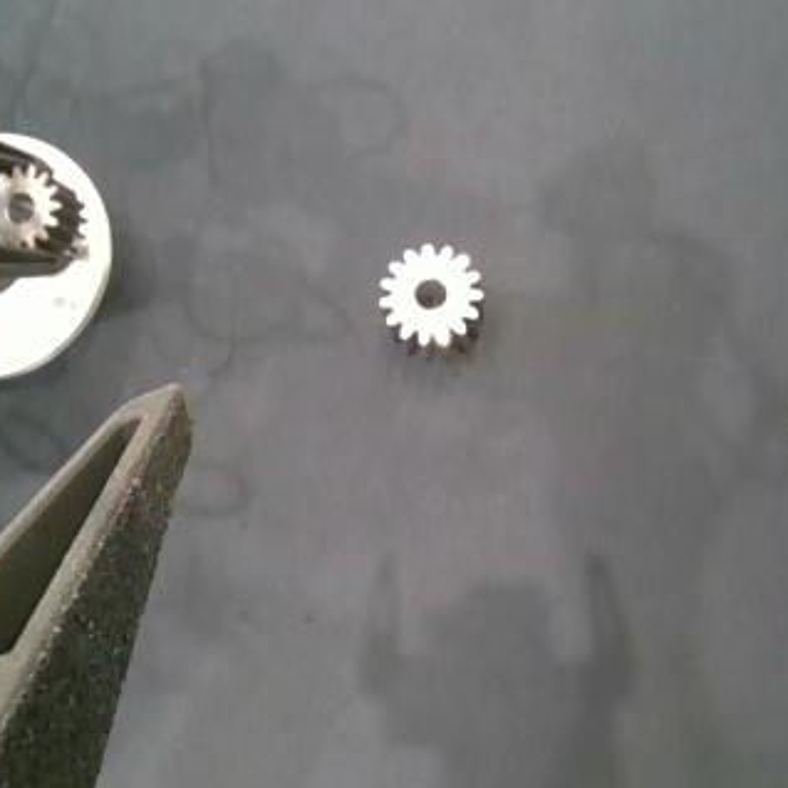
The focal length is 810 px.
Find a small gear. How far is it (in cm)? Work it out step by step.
Pixel: (432, 301)
Edges: (431, 246), (431, 350)
Size in the image = 350 − 246 = 104 px
Physical size ≈ 5.0 cm
Depth = focal length × physical size / size in the image = 810 × 5.0 / 104 = 38.9 cm
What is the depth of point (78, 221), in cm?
42.1
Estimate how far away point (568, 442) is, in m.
0.404
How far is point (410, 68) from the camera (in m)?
0.438
